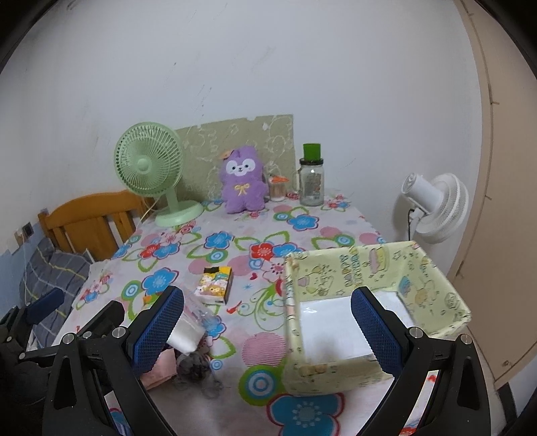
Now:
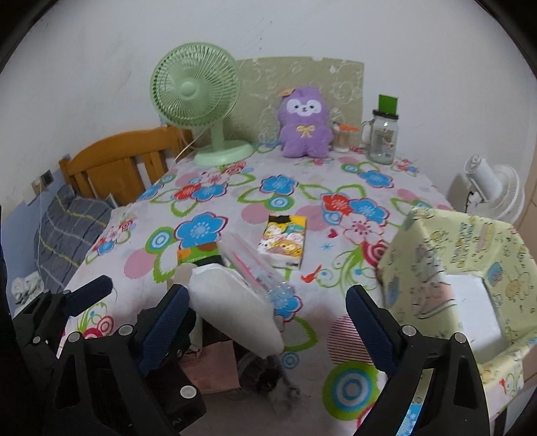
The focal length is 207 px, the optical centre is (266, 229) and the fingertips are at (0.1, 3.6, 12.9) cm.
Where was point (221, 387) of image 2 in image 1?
[167, 376]
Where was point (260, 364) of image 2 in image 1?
[187, 359]
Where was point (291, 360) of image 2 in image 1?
[217, 364]
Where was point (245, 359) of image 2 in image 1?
[180, 358]
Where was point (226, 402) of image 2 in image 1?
[176, 392]
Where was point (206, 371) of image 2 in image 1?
[159, 367]
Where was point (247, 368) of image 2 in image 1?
[181, 363]
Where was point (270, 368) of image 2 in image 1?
[196, 364]
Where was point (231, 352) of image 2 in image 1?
[173, 355]
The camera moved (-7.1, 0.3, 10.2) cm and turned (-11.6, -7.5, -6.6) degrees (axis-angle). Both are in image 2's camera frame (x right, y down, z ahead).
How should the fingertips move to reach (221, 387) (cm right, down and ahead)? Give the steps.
Match in image 1: (167, 376)
Lens distortion: too large to triangulate
Depth by eye ~ 11.0 cm
Right of the camera ~ -3.1 cm
Down from the camera ~ 10.9 cm
From the fingertips = (right, down, depth) - fingertips = (-3.1, 10.9, 11.0) - (0.1, 3.6, 12.9) = (-3.2, 7.3, -1.9) cm
Between the fingers? no
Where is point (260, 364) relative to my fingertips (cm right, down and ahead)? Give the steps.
Match in image 1: (187, 359)
Lens distortion: too large to triangulate
Depth by eye ~ 12.2 cm
Right of the camera ~ -0.4 cm
Down from the camera ~ 9.3 cm
From the fingertips = (right, down, depth) - fingertips = (-0.4, 9.3, 12.2) - (0.1, 3.6, 12.9) = (-0.5, 5.7, -0.7) cm
Between the fingers? no
